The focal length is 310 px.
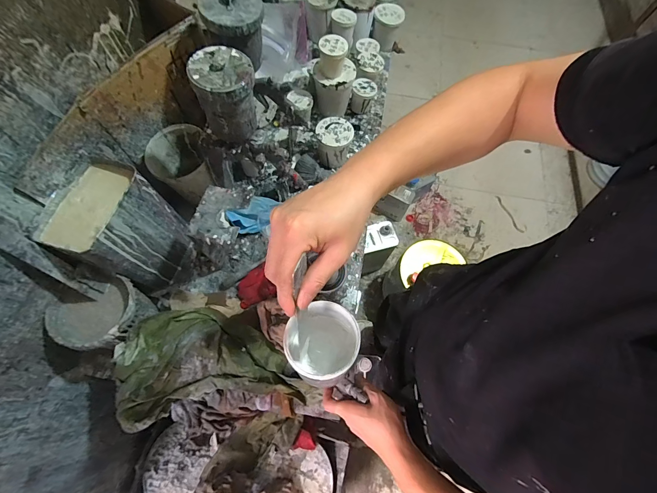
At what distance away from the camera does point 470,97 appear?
32.0cm

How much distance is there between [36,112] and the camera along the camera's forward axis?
1.514 feet

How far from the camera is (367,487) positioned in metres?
1.147

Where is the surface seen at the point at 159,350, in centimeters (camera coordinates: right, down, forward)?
(-31.0, 19.1, 57.1)

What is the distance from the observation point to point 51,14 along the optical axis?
0.458m

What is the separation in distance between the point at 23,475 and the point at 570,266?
33.58 inches

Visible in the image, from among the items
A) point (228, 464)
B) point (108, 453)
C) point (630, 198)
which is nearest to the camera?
point (630, 198)

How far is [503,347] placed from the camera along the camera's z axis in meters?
0.279

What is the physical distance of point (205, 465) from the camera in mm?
854

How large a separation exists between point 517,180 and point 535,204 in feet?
0.464

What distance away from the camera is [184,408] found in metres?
0.606

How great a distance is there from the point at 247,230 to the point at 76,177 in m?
0.325

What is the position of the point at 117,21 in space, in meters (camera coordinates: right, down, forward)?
(-0.390, -0.414, 0.575)

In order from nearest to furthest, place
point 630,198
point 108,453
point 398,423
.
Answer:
point 630,198
point 398,423
point 108,453

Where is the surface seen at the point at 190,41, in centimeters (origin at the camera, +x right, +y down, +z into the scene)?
(-26.3, -39.1, 59.5)

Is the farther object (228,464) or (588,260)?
(228,464)

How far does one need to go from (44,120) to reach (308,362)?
540 mm

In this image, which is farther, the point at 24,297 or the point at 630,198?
the point at 24,297

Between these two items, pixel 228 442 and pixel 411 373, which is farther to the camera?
pixel 228 442

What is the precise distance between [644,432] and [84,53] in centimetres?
80.2

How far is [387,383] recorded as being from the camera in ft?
2.026

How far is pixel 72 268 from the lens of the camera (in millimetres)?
518

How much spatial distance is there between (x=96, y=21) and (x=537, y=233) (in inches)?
66.91
